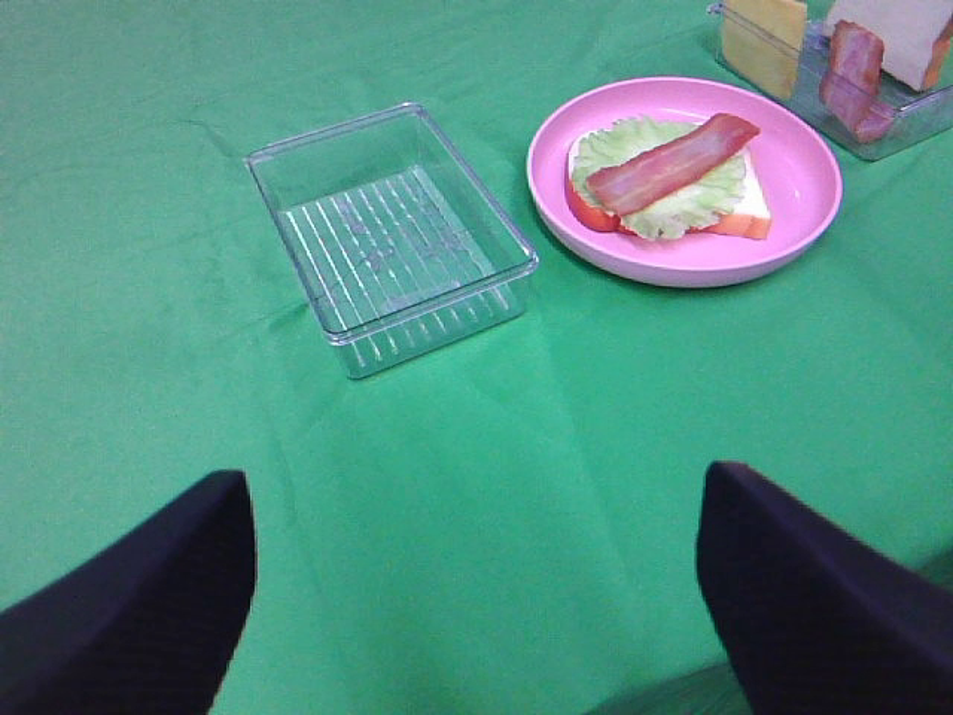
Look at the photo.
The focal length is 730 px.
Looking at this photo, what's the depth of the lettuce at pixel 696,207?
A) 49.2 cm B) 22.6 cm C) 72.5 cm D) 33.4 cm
A) 49.2 cm
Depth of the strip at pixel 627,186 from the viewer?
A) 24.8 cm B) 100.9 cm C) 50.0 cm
C) 50.0 cm
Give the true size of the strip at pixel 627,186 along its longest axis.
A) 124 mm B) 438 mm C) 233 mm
A) 124 mm
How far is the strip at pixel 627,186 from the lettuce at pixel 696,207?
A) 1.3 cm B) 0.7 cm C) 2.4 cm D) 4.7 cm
D) 4.7 cm
